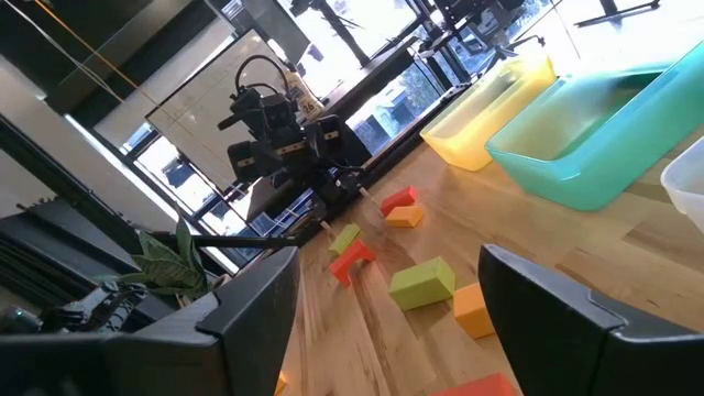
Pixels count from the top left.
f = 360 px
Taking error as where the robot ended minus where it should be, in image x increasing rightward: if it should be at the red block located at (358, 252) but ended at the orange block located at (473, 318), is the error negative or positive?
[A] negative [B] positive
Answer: B
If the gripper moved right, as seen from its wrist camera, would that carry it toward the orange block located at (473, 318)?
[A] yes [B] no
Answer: A
